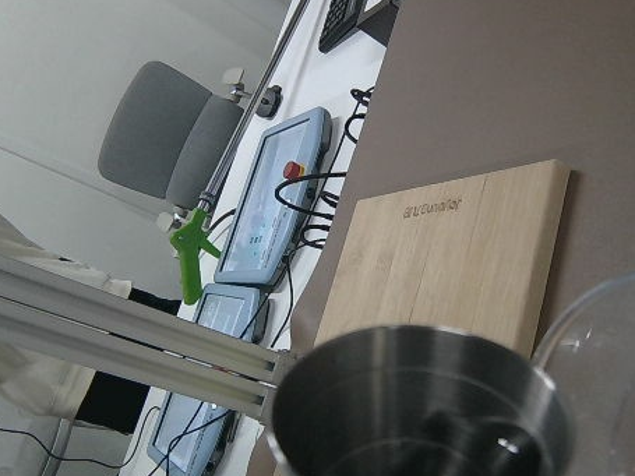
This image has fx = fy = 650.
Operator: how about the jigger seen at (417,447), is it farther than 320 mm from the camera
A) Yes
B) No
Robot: B) No
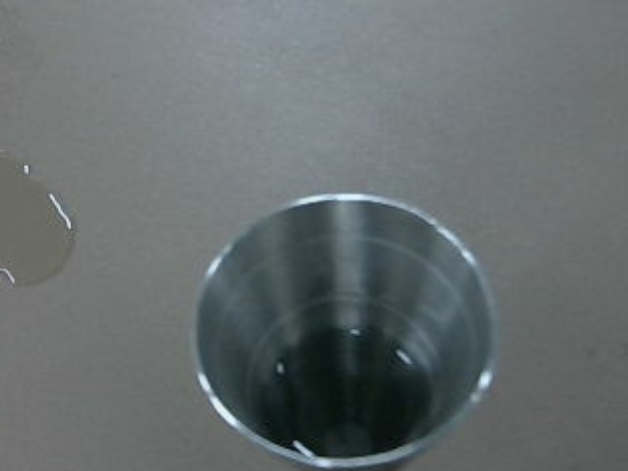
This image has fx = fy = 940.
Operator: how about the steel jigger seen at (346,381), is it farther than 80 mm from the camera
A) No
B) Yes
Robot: B) Yes
